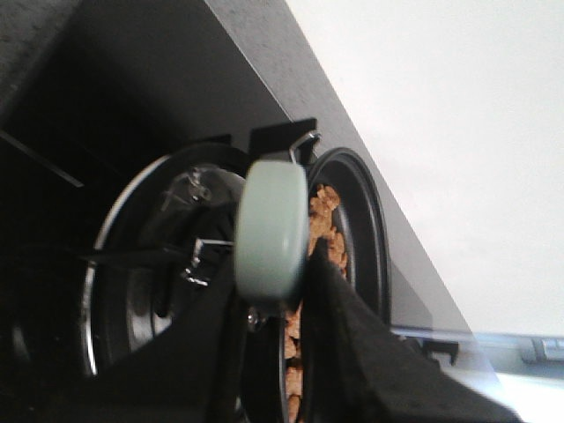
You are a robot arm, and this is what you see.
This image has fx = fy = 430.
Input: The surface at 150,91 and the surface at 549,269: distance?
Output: 29.8 inches
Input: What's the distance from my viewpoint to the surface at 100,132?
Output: 8.3 inches
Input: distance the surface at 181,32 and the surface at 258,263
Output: 8.2 inches
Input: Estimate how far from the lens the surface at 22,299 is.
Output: 6.8 inches
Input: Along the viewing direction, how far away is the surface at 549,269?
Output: 29.4 inches
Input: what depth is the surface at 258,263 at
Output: 3.9 inches
